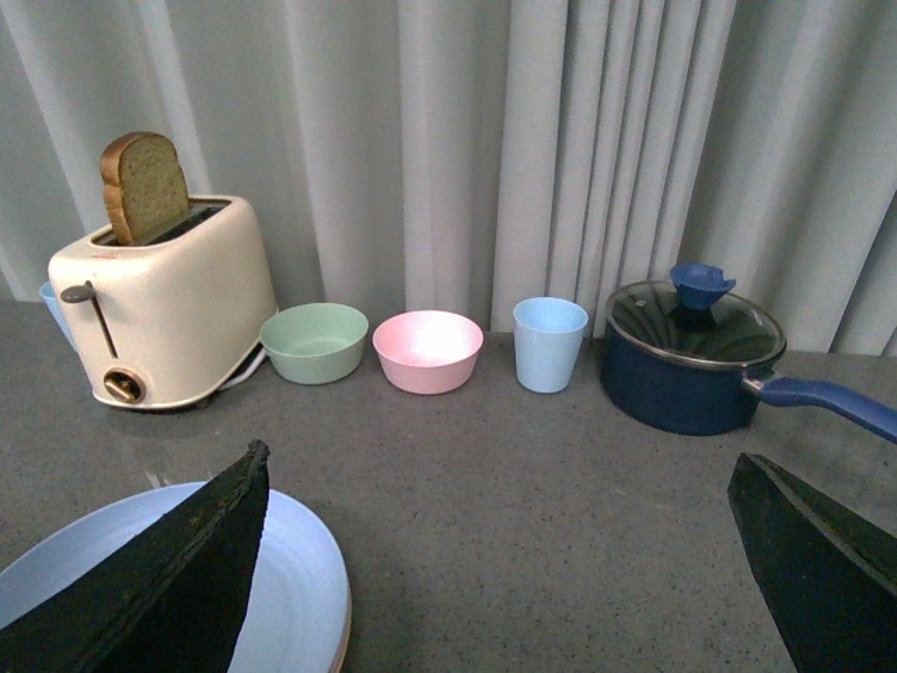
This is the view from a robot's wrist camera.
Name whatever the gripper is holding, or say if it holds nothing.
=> nothing
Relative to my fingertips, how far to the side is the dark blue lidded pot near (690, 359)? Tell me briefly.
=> For the dark blue lidded pot near (690, 359): 201 mm to the right.
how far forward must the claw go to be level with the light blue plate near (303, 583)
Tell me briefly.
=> The light blue plate near (303, 583): 161 mm.
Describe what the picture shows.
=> A robot gripper's two black fingers are open over a dark gray surface with a cream toaster holding bread, a pale plate, green and pink bowls, light blue cups and a dark blue lidded pot, in front of a gray curtain.
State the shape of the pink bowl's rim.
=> round
